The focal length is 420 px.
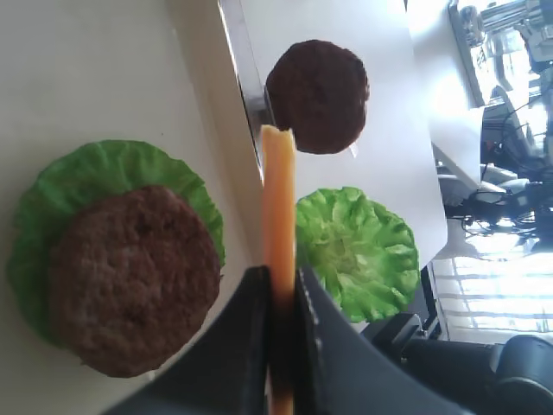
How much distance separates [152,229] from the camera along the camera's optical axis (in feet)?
0.71

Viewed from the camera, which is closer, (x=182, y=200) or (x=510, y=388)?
(x=182, y=200)

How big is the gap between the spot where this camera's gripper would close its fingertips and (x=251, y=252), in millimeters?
213

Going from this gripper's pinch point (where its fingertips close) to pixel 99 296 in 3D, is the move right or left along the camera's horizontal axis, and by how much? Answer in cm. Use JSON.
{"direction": "left", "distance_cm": 8.0}

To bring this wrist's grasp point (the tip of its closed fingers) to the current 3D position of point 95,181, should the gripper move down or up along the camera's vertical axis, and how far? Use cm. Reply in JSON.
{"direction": "up", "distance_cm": 3.1}

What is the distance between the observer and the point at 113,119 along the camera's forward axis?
0.25 meters

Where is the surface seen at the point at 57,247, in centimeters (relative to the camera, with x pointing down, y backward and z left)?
(2.6, -18.9, 9.8)

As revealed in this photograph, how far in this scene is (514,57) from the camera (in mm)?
1514

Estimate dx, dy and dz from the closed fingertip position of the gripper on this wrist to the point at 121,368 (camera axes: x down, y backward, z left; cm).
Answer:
(5.5, -7.5, 7.3)

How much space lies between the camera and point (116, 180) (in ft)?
0.75

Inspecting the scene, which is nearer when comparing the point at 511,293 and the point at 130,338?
the point at 130,338

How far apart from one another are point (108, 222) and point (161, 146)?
3.60 inches

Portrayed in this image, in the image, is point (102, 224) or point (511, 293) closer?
point (102, 224)

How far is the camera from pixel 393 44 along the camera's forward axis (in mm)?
627

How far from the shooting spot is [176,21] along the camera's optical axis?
299mm

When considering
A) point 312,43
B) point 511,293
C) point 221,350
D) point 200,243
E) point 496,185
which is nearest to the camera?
point 221,350

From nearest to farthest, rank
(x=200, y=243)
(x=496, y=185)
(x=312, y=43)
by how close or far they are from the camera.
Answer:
(x=200, y=243) < (x=312, y=43) < (x=496, y=185)

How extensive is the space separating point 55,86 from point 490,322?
315.3cm

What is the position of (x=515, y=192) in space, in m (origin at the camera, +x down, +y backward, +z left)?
(0.014, -1.415, -0.788)

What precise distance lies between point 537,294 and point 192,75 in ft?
9.50

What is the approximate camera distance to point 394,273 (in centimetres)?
33.7

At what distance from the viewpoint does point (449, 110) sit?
993mm

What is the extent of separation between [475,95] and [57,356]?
1.21 m

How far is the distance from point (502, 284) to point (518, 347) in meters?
2.52

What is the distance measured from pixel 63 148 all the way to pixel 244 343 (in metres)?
0.19

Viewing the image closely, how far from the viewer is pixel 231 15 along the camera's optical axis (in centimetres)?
32.2

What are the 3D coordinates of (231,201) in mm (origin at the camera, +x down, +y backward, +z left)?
(10, -323, 35)
